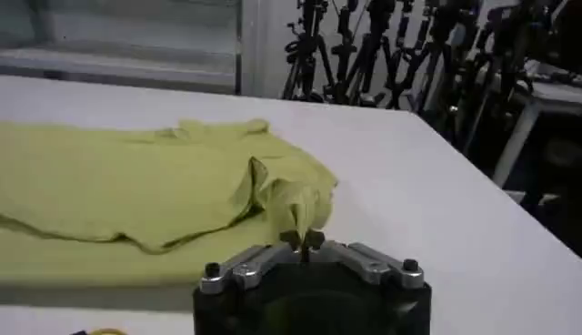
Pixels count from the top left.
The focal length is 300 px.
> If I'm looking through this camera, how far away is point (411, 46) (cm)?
149.0 centimetres
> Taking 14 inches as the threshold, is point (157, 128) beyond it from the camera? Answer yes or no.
yes
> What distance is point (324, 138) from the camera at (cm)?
52.3 centimetres
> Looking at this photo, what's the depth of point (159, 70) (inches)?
42.9 inches
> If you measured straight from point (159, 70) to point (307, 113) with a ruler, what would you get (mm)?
736 millimetres
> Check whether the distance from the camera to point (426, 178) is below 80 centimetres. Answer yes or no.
yes
